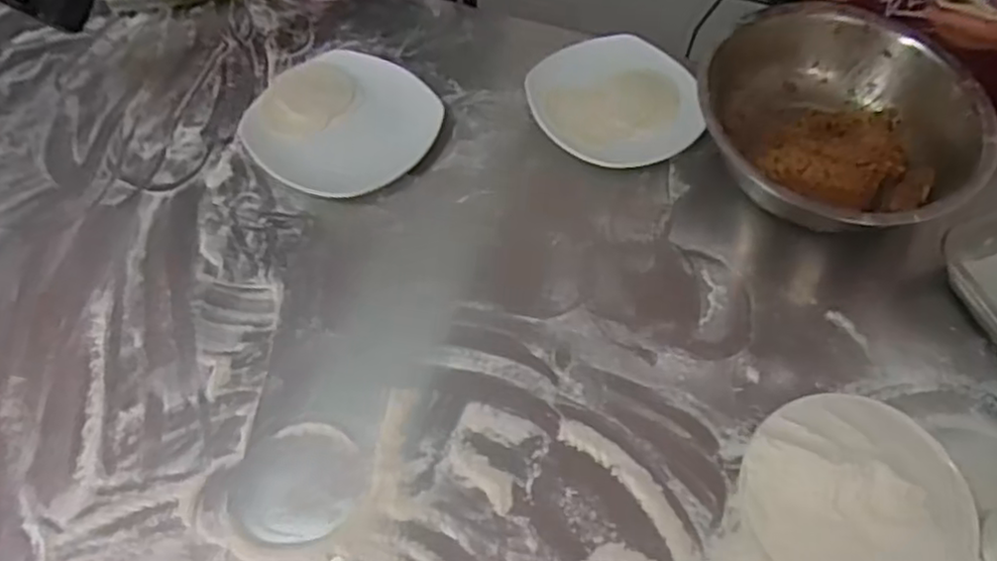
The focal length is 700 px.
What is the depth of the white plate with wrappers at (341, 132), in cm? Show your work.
Edge pixels: (238, 124), (442, 123)
Actual size ≈ 21.5 cm
Size in the image = √((442 − 238)² + (124 − 123)²) = 204 px
Distance from the camera = focal length × actual size / size in the image = 700 × 21.5 / 204 = 73.8 cm
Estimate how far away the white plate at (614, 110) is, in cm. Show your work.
Edge pixels: (527, 101), (700, 102)
Actual size ≈ 18.8 cm
Size in the image = √((700 − 527)² + (102 − 101)²) = 173 px
Distance from the camera = focal length × actual size / size in the image = 700 × 18.8 / 173 = 76.1 cm
